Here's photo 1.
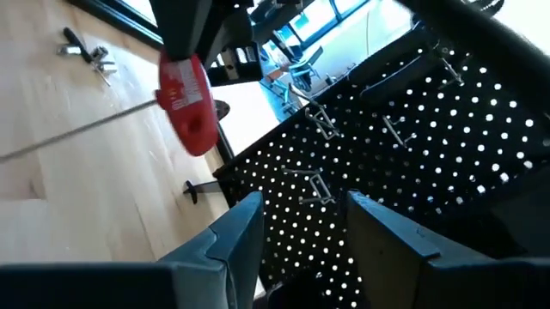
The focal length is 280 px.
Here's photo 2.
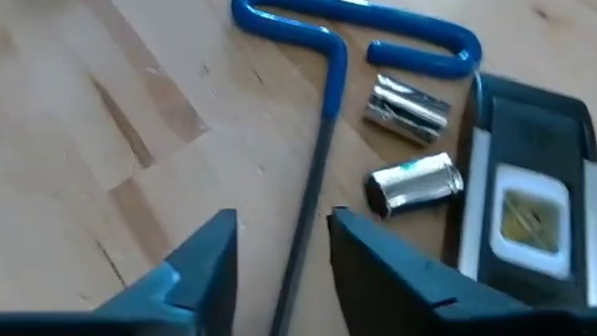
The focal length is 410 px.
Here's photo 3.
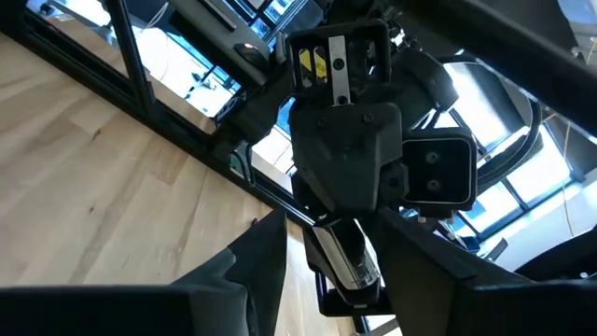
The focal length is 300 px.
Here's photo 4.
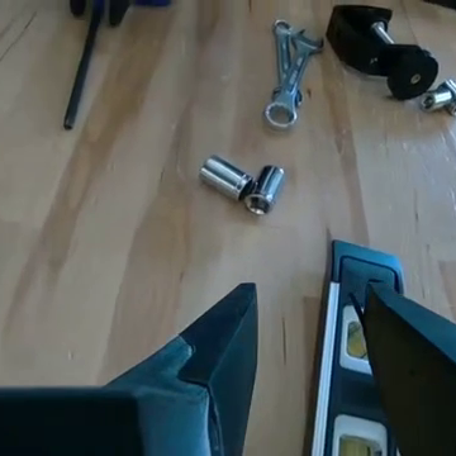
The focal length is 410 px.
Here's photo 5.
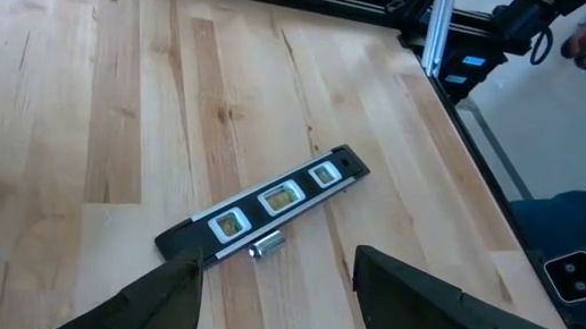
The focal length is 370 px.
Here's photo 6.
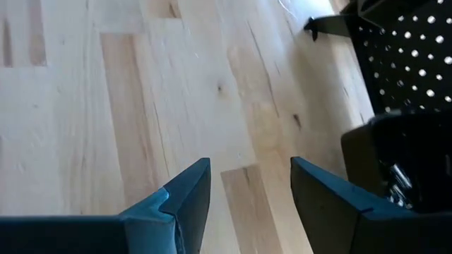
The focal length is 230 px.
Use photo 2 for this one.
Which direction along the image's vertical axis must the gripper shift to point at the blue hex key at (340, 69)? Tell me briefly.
Looks like up.
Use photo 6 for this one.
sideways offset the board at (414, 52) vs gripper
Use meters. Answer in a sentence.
My estimate is 0.207 meters right.
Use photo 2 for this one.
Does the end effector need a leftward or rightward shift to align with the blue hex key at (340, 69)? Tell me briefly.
Right!
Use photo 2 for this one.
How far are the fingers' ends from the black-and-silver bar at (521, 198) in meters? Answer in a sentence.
It's 0.079 meters.
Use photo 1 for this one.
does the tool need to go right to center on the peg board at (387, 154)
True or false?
true
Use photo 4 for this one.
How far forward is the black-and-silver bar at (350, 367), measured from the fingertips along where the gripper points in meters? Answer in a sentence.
That'd be 0.054 meters.
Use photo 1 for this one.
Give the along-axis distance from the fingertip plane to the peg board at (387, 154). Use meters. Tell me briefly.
Around 0.238 meters forward.
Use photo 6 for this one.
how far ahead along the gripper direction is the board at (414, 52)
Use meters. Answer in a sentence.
It's 0.188 meters.
